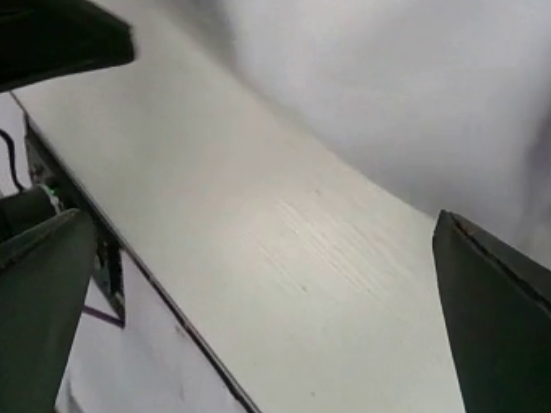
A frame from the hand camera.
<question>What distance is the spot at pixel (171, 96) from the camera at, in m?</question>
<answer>0.38 m.</answer>
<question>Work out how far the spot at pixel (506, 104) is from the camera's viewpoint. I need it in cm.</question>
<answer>20 cm.</answer>
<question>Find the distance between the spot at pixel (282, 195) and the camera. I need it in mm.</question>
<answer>320 mm.</answer>
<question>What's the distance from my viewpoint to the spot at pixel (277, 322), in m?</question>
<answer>0.37 m.</answer>
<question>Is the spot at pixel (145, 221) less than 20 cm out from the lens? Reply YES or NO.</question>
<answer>NO.</answer>
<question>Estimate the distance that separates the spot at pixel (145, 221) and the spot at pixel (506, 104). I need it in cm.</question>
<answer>34 cm.</answer>
